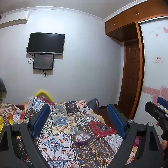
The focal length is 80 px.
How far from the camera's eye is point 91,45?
1.680 m

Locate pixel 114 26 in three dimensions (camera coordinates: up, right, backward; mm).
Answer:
(1346, 756, -1412)

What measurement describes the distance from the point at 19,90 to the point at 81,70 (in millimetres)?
1397

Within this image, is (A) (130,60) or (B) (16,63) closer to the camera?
(B) (16,63)

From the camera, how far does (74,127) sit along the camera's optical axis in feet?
1.572

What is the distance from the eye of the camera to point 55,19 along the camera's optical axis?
1240mm

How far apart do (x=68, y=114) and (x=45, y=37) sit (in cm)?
139.5

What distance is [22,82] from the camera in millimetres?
1224

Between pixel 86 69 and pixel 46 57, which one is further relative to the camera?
pixel 86 69

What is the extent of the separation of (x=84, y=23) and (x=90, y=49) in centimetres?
70.5

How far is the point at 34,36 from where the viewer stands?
110.4cm

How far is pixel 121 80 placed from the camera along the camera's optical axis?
2.181 m

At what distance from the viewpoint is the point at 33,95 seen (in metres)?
1.367

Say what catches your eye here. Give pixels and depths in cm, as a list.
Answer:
- heart-shaped purple jewelry box (82, 138): 37.6 cm
- patchwork bedspread (65, 120): 52.9 cm

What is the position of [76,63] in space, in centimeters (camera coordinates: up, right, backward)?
(43.8, -15.5, -161.4)

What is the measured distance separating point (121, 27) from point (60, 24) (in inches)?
51.84

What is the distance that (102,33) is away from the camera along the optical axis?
5.692ft

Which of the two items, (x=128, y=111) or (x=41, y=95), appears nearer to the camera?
(x=41, y=95)
